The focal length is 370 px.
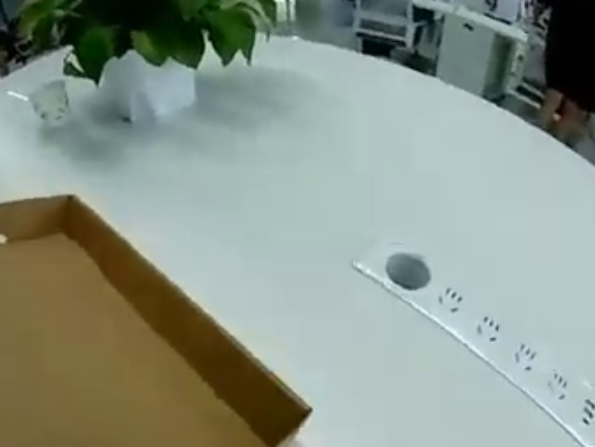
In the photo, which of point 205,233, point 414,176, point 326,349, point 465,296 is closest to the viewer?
point 326,349

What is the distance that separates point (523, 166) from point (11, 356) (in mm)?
662

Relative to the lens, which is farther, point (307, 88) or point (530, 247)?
point (307, 88)

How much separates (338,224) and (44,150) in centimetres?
47.8

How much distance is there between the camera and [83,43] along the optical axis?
0.352m

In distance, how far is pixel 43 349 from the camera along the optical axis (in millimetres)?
183

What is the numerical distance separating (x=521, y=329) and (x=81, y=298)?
0.373 metres

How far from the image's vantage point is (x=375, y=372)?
9.71 inches

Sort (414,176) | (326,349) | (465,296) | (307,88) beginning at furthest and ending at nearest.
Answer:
(307,88) > (414,176) > (465,296) > (326,349)

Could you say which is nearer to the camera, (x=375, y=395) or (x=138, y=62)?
(x=375, y=395)

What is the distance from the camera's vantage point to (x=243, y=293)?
0.965 ft

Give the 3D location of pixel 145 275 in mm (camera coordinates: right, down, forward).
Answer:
(-109, 35, 250)

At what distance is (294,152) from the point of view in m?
0.465

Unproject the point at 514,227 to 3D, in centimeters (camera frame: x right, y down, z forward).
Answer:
(25.8, -1.1, 39.0)

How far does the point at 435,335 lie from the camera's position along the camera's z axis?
27.3 centimetres

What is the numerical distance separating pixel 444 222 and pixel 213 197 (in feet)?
0.805

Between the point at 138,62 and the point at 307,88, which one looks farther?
the point at 307,88

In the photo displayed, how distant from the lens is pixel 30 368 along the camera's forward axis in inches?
6.49

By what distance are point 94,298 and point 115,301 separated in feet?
0.057

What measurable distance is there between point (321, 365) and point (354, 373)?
0.082 feet

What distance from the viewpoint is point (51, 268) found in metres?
0.260

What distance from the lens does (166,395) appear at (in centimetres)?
19.7

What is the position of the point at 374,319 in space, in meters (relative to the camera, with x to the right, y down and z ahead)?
(0.062, 0.073, 0.282)
